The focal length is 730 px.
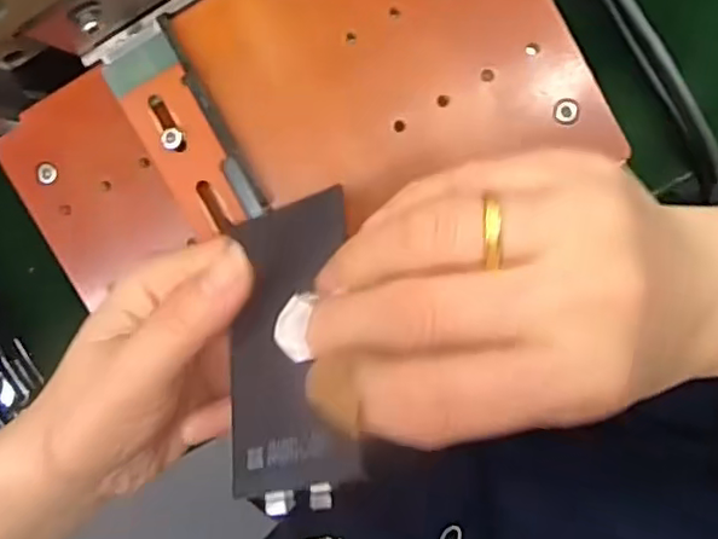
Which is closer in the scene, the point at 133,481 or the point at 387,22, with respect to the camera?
the point at 133,481

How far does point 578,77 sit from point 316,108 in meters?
0.106

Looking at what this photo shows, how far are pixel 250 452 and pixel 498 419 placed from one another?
0.081 metres

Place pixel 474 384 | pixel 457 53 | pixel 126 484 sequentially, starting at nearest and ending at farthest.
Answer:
pixel 474 384 < pixel 126 484 < pixel 457 53

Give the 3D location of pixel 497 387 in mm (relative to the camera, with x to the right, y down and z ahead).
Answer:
(30, 25, 157)

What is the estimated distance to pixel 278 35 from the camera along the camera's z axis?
0.292 metres

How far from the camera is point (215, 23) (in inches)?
11.48

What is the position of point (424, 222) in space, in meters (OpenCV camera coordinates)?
(0.015, -0.011, 0.168)

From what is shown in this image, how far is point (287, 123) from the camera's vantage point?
295 mm

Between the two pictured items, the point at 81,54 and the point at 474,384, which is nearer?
the point at 474,384

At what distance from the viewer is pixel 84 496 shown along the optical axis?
0.842ft

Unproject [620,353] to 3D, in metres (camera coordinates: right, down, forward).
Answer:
(0.058, 0.019, 0.161)

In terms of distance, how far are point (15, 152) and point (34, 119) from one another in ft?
0.054

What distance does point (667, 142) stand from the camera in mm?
390

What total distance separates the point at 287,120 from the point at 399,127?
4.6 cm

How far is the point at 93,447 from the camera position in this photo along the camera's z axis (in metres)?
0.229

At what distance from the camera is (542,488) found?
28.8cm

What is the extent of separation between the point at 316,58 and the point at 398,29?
0.115ft

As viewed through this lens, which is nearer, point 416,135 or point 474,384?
point 474,384

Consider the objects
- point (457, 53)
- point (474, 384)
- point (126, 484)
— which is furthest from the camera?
point (457, 53)

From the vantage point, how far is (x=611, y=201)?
16.9 cm

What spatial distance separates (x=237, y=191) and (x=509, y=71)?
11.8 cm

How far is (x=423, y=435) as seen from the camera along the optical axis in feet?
0.513
